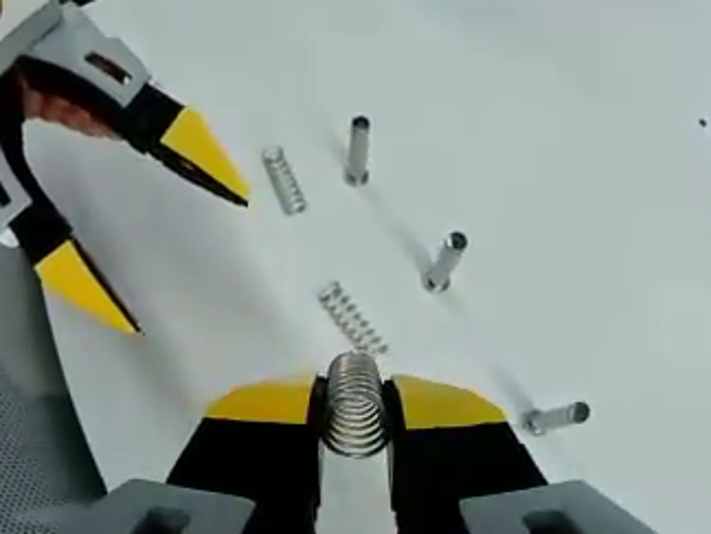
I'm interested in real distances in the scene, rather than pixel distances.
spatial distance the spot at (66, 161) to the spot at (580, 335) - 41.9 centimetres
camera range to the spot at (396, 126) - 36.8 centimetres
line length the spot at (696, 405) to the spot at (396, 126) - 32.8 centimetres
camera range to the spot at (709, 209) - 35.0 centimetres
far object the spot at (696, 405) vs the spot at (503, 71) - the spot at (503, 71)
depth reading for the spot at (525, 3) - 46.9 centimetres
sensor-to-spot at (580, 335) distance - 29.0 centimetres
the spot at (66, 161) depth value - 33.2 centimetres
